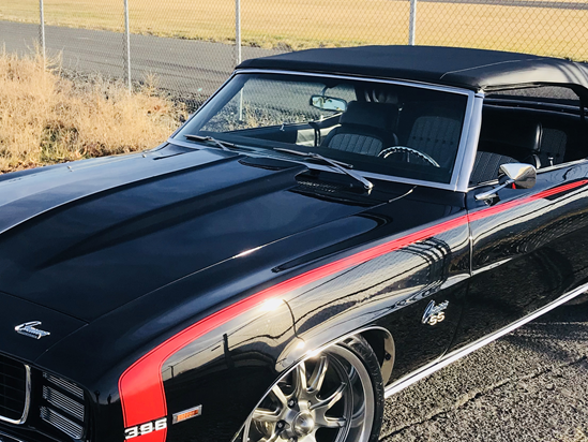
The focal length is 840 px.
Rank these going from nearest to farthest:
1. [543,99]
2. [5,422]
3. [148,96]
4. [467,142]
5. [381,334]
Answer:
[5,422], [381,334], [467,142], [543,99], [148,96]

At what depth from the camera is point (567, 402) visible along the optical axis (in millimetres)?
3823

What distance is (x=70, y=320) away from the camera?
7.88 feet

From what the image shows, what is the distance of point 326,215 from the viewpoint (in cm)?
322

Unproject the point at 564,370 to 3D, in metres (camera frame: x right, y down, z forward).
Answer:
(1.31, 0.73, 4.16)

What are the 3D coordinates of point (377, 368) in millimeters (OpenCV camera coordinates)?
(290, 515, 2932)

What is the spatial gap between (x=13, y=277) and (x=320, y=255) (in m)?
1.03

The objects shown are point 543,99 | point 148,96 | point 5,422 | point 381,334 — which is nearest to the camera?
point 5,422

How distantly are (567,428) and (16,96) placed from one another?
855cm

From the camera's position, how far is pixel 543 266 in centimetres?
378

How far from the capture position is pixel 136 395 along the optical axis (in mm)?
2221

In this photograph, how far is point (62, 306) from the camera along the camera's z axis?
8.12 ft

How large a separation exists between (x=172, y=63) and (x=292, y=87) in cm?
1428

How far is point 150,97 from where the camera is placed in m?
11.5

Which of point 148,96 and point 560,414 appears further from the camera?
point 148,96

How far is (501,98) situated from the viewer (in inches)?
197

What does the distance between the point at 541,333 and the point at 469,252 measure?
1548 mm

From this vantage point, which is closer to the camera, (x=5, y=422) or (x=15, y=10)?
(x=5, y=422)

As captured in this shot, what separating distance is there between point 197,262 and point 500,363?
2.07 metres

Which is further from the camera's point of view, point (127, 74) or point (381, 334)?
point (127, 74)

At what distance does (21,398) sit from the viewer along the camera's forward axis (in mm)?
2377

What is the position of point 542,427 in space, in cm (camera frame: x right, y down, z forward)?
(104, 87, 359)

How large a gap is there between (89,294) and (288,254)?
2.28 feet
